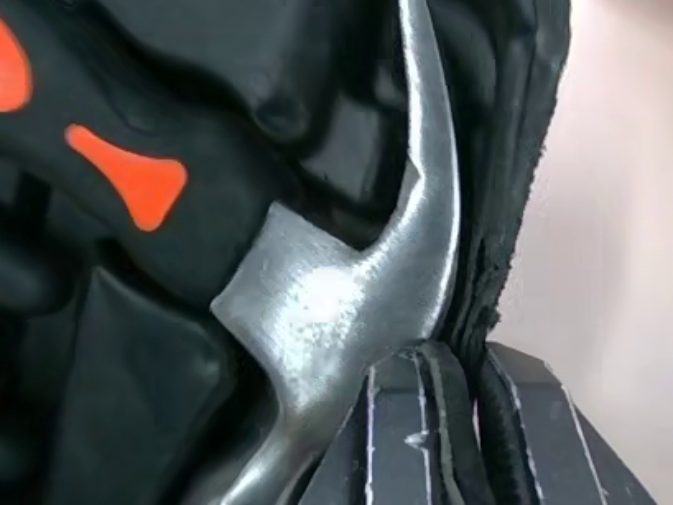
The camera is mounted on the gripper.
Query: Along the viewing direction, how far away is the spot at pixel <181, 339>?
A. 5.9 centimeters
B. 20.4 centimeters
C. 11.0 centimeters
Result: C. 11.0 centimeters
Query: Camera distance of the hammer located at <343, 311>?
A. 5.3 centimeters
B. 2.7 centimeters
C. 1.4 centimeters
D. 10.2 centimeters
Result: D. 10.2 centimeters
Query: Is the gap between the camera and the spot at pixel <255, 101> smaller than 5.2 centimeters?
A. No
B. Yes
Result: A. No
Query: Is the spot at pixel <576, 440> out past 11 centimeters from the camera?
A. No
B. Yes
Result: A. No
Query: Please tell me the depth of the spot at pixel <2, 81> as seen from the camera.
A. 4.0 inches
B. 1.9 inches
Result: A. 4.0 inches
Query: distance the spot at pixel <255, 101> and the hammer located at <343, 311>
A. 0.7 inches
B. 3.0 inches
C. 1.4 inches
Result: C. 1.4 inches
